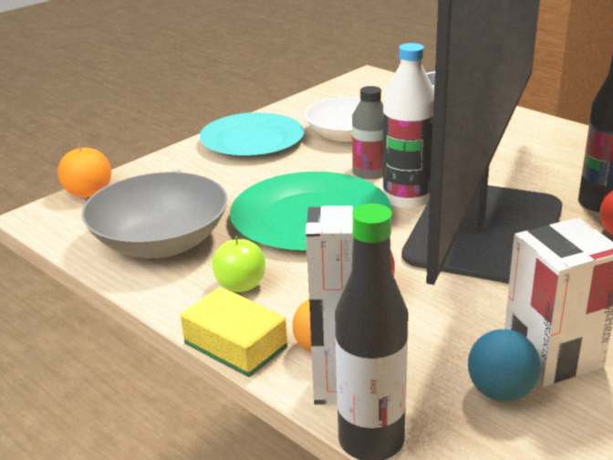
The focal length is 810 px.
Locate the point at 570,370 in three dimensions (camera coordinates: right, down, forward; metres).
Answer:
(0.255, 0.135, 0.775)

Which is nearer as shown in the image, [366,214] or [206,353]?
[366,214]

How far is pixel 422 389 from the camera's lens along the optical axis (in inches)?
30.63

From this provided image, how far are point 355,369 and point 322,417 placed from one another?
11.8 cm

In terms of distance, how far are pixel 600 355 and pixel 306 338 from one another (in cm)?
28.7

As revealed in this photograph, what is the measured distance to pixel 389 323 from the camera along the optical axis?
0.633 metres

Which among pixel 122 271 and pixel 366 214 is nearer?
pixel 366 214

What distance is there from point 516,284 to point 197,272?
1.266ft

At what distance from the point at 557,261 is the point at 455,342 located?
0.166 meters

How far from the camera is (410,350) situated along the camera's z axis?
82.8 cm

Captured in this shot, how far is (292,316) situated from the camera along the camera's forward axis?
0.888 metres

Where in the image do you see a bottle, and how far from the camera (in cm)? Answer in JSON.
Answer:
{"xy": [612, 125], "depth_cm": 99.2}

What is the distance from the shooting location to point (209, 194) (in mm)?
1062

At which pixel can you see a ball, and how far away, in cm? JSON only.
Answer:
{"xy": [503, 365], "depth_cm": 72.0}

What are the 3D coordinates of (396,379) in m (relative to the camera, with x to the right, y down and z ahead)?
(0.074, 0.122, 0.663)

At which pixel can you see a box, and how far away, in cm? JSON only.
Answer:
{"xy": [565, 296], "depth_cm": 72.1}

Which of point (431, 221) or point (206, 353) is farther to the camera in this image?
point (206, 353)

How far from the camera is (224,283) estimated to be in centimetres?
90.8

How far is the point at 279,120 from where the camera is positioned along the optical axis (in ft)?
4.350

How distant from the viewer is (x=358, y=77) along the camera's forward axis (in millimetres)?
1523
